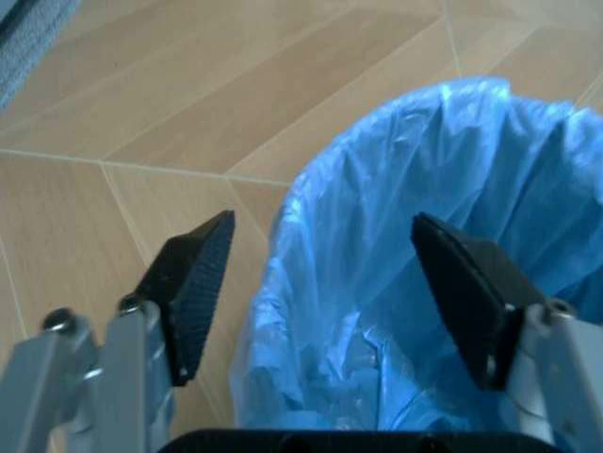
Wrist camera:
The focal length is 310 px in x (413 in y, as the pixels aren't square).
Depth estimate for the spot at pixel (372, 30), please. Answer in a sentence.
It's roughly 0.611 m from the lens.
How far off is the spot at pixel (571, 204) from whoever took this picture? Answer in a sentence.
It's roughly 0.170 m from the lens.
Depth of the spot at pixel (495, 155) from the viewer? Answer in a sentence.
The depth is 0.182 m.
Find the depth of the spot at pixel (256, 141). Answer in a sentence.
It's roughly 0.484 m from the lens.
